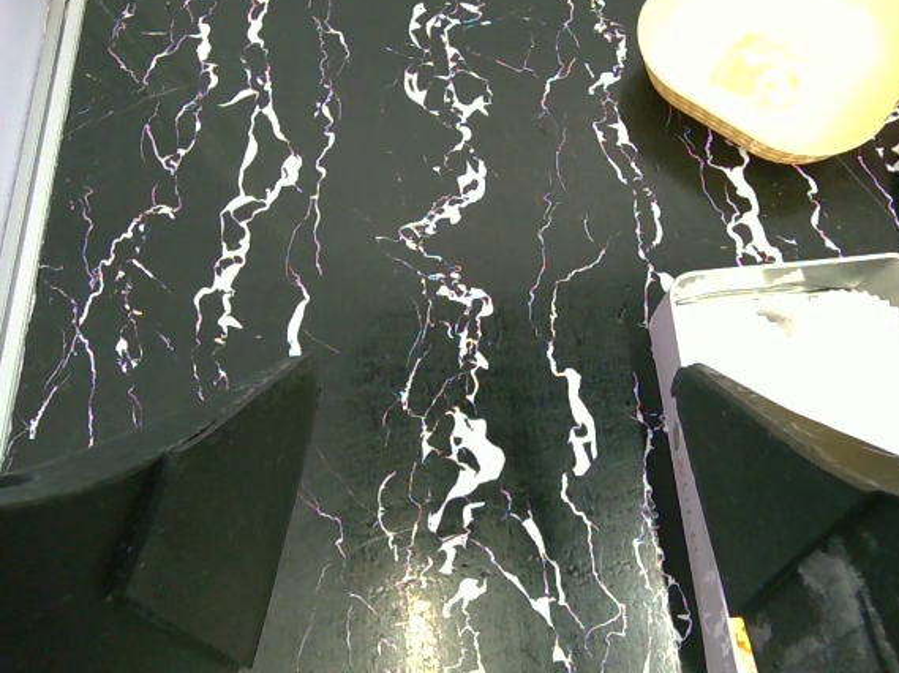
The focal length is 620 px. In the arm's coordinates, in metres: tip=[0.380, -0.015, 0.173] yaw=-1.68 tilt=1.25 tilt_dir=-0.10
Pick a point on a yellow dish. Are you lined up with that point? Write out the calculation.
Yellow dish: at (782, 33)
Where the gripper would land if it went straight down: (513, 462)
Error right in the picture ~ 0.163 m
Error up in the picture ~ 0.252 m
Picture right, in the arm's axes = (cos(yaw), sin(yaw)) = (cos(-1.68), sin(-1.68)) = (-0.109, -0.994)
Picture up, in the arm's axes = (-sin(yaw), cos(yaw)) = (0.994, -0.109)
Move = error right * picture right + error up * picture up = 0.163 * (-0.109, -0.994) + 0.252 * (0.994, -0.109) = (0.233, -0.189) m
New position = tip + move = (0.380, -0.015) + (0.233, -0.189) = (0.613, -0.204) m
Length of the move = sqrt(0.233**2 + (-0.189)**2) = 0.300 m
Lined up (within 0.02 m)? 0.300 >= 0.02, so no
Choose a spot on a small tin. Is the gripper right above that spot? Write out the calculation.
Small tin: at (680, 296)
Where the gripper would land if it went straight down: (513, 462)
Error right in the picture ~ 0.079 m
Error up in the picture ~ 0.072 m
Picture right, in the arm's axes = (cos(yaw), sin(yaw)) = (cos(-1.68), sin(-1.68)) = (-0.109, -0.994)
Picture up, in the arm's axes = (-sin(yaw), cos(yaw)) = (0.994, -0.109)
Move = error right * picture right + error up * picture up = 0.079 * (-0.109, -0.994) + 0.072 * (0.994, -0.109) = (0.063, -0.086) m
New position = tip + move = (0.380, -0.015) + (0.063, -0.086) = (0.443, -0.101) m
Length of the move = sqrt(0.063**2 + (-0.086)**2) = 0.107 m
Lined up (within 0.02 m)? 0.107 >= 0.02, so no
